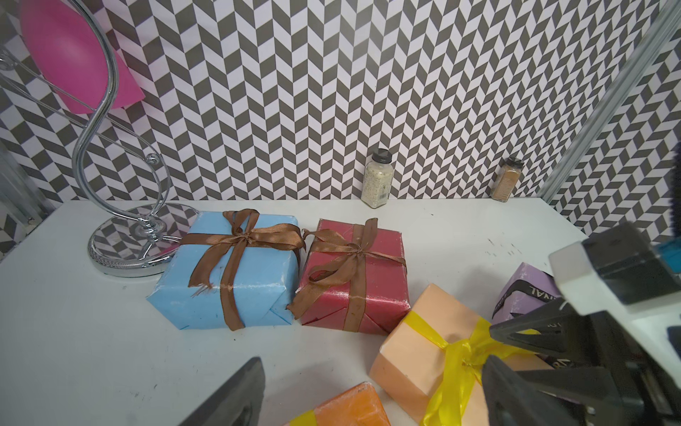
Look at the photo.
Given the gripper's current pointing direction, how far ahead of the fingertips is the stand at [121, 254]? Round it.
Estimated 23 centimetres.
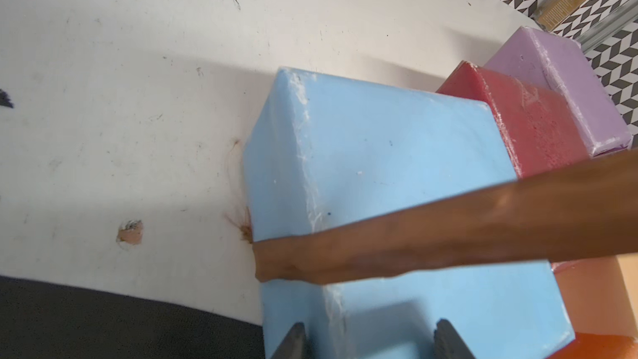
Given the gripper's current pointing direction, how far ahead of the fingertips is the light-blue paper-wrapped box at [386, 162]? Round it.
Estimated 4 centimetres.
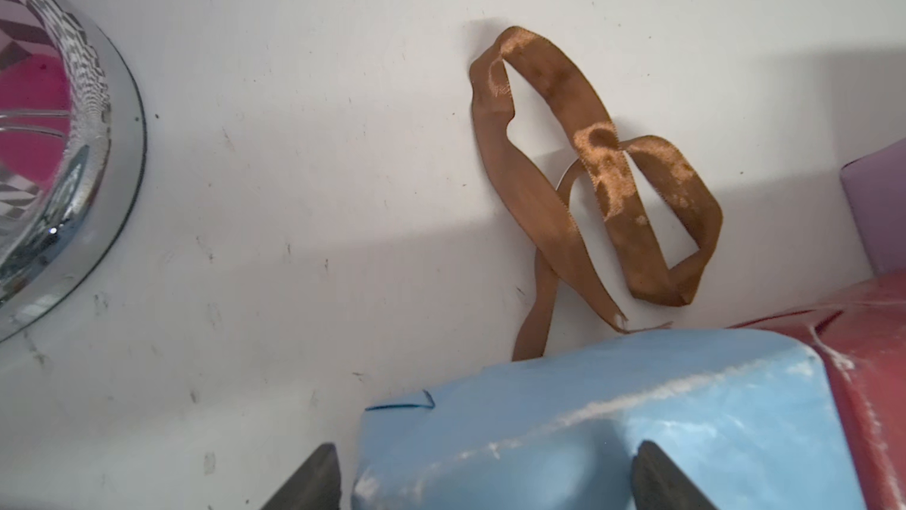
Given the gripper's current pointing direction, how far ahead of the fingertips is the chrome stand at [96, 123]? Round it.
Estimated 9 centimetres.
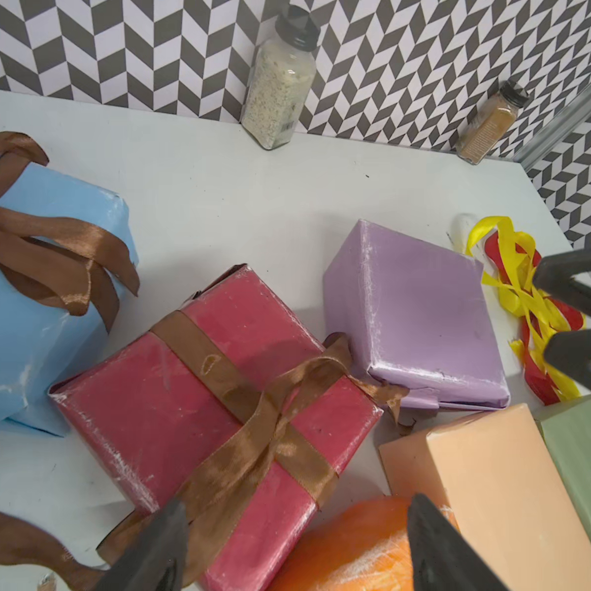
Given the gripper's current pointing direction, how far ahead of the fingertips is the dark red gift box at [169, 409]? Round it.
Estimated 7 centimetres.
